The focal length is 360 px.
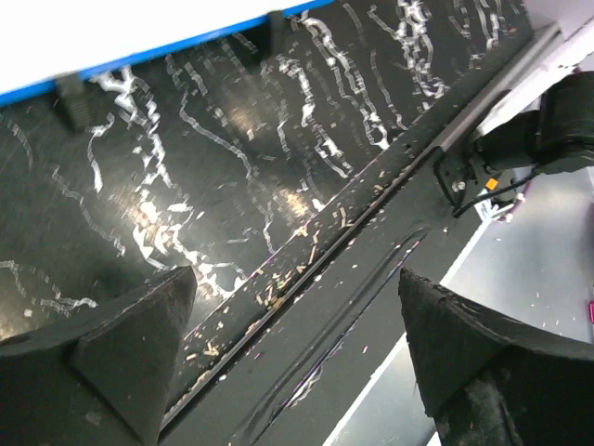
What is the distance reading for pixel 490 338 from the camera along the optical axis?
79 mm

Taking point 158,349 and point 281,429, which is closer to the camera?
point 158,349

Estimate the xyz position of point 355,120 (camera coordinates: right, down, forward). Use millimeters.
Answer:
(56, -103, 353)

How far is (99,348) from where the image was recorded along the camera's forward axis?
0.268 feet

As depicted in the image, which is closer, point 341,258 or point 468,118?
point 341,258

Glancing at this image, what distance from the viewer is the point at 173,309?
128 mm

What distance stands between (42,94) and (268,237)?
180mm

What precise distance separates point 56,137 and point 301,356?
0.25 metres

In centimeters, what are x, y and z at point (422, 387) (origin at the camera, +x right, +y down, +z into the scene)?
(4.1, 5.3, 11.8)

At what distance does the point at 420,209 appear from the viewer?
39.8 cm

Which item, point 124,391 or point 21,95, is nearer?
point 124,391

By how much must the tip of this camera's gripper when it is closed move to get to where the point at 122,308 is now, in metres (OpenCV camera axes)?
(-0.046, 0.003, -0.052)

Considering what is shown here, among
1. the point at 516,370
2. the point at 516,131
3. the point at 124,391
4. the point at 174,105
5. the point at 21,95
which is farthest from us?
the point at 516,131

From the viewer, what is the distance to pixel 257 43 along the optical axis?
0.973ft

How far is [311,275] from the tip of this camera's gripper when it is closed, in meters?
0.18

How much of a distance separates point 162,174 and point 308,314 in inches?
6.61

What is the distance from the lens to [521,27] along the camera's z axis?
1.732ft

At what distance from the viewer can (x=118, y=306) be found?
99mm

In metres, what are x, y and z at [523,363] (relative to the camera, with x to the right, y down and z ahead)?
(0.041, 0.025, 0.065)

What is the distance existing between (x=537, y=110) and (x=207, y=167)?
361 mm

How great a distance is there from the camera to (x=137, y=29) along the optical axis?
0.22 m

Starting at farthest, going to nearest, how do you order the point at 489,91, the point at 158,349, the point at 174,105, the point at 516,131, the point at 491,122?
the point at 489,91, the point at 491,122, the point at 516,131, the point at 174,105, the point at 158,349

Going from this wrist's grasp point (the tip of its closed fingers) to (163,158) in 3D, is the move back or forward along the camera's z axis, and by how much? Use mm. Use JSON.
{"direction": "forward", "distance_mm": 108}

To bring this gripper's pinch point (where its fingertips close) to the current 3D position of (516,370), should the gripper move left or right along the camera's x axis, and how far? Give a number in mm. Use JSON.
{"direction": "right", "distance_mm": 43}

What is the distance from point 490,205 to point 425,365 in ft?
1.39

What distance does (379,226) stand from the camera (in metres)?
0.36

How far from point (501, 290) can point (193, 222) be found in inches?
16.55
